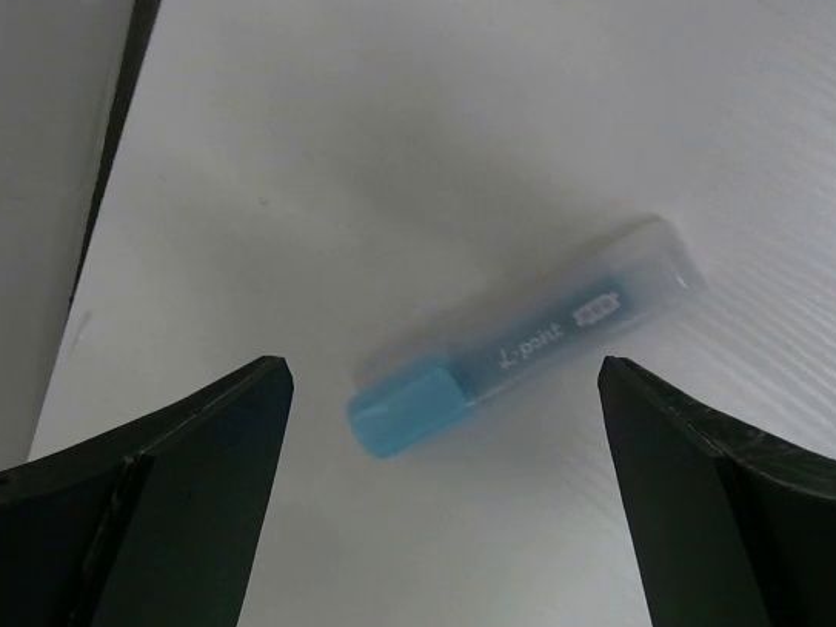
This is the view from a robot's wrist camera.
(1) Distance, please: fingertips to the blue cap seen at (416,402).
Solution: The fingertips are 43 millimetres from the blue cap seen at (416,402).
